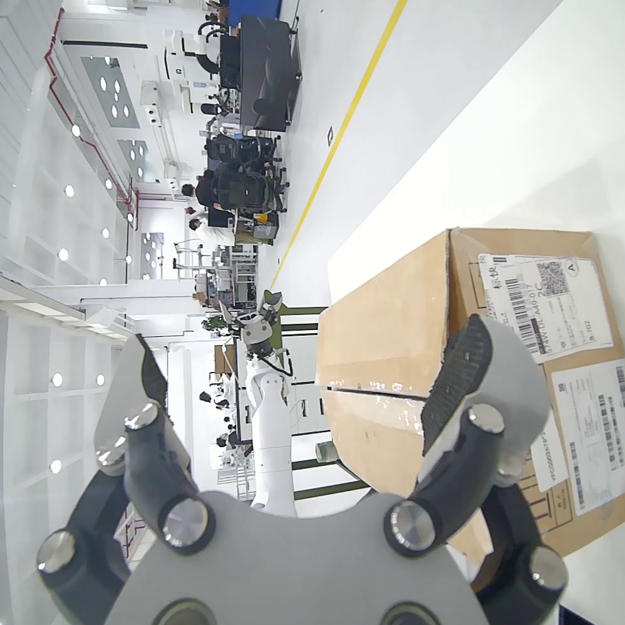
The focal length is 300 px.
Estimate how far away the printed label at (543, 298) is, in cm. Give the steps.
Real size ≈ 7.9 cm
Edge pixels: (534, 256), (557, 356)
Size in pixels = sqrt((557 - 534)^2 + (356 - 256)^2) = 103 px
Depth = focal length * real size / size in pixels = 300 * 7.9 / 103 = 23.0 cm
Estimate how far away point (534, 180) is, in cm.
29.4
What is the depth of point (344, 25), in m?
2.027
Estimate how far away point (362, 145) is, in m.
1.968
